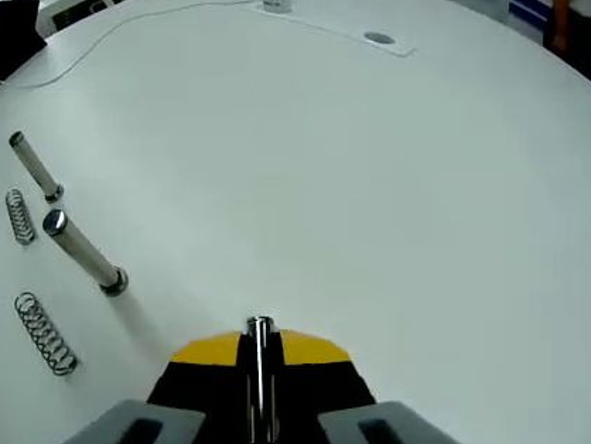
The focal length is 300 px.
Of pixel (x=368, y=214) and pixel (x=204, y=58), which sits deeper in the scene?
Pixel (x=204, y=58)
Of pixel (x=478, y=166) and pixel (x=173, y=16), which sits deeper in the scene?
Pixel (x=173, y=16)
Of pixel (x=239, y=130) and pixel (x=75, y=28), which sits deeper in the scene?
Pixel (x=75, y=28)
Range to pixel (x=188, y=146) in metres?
About 0.193 meters
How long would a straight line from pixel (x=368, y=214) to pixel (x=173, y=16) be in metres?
About 0.473 meters
